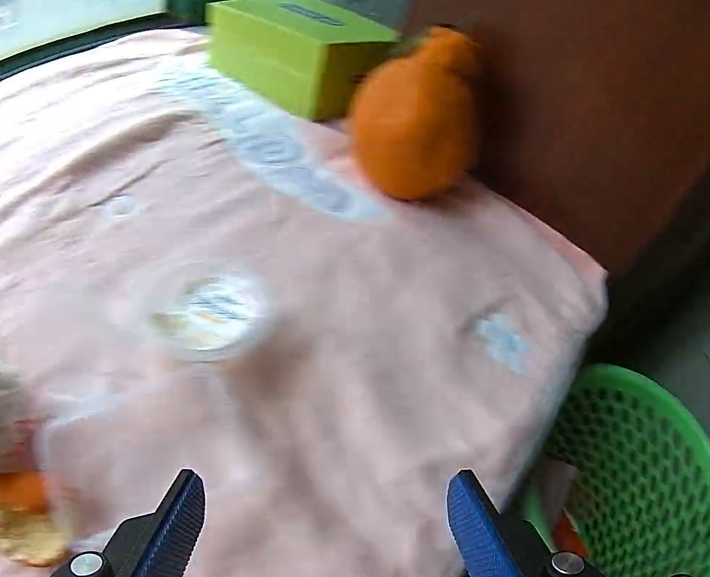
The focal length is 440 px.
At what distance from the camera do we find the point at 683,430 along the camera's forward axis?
0.362 meters

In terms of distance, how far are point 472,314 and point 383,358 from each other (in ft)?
0.268

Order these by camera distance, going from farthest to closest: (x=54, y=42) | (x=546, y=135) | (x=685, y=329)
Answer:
(x=685, y=329), (x=54, y=42), (x=546, y=135)

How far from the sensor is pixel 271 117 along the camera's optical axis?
41.4 centimetres

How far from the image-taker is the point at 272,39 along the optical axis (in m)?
0.400

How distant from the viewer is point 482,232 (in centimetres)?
36.1

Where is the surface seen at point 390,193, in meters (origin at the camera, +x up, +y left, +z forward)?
(0.078, -0.029, 0.360)

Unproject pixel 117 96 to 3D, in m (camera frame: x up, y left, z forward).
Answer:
(0.225, 0.252, 0.407)

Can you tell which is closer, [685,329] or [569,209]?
[569,209]

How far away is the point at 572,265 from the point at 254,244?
0.873 feet

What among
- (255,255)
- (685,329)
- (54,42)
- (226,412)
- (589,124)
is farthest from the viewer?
(685,329)

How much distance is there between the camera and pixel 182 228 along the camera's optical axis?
11.26 inches

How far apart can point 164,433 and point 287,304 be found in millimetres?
105

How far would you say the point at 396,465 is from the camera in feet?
0.675

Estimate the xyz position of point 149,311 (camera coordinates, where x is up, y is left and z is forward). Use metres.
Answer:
(-0.010, 0.111, 0.221)

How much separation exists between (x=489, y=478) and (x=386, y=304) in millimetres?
123

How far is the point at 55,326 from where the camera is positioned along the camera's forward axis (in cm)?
21.1

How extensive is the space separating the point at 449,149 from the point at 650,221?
187 millimetres

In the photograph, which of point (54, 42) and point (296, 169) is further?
point (54, 42)

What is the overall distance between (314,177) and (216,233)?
11.0cm

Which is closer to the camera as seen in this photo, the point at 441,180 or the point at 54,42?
the point at 441,180

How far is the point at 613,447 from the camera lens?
42.8 cm

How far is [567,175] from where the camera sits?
14.05 inches
